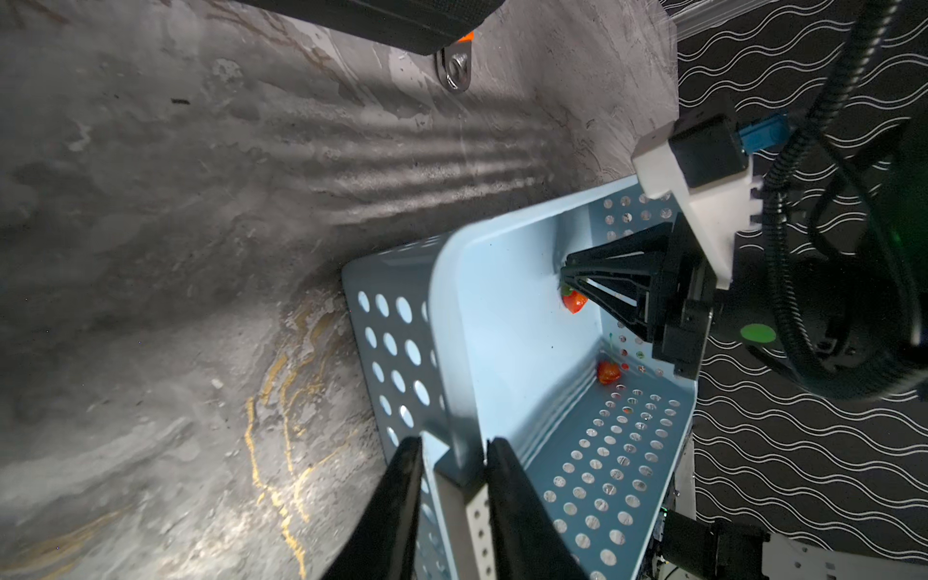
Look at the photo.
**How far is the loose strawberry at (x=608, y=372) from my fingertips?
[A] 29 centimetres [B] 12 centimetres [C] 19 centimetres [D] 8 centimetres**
A

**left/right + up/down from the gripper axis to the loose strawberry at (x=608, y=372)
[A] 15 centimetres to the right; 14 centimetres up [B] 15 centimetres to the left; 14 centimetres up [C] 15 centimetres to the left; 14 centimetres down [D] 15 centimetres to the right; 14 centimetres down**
D

